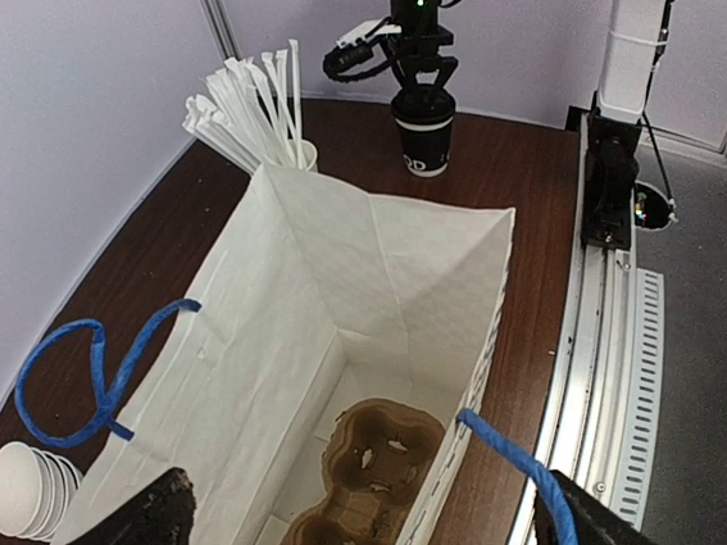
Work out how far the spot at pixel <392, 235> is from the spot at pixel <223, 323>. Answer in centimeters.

10.6 cm

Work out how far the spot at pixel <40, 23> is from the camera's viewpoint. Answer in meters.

0.451 m

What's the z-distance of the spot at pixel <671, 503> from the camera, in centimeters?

30.9 cm

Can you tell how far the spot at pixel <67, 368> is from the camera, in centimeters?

51.8 cm

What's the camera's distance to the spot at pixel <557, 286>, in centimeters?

48.2 cm

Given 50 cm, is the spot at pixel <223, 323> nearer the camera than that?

Yes

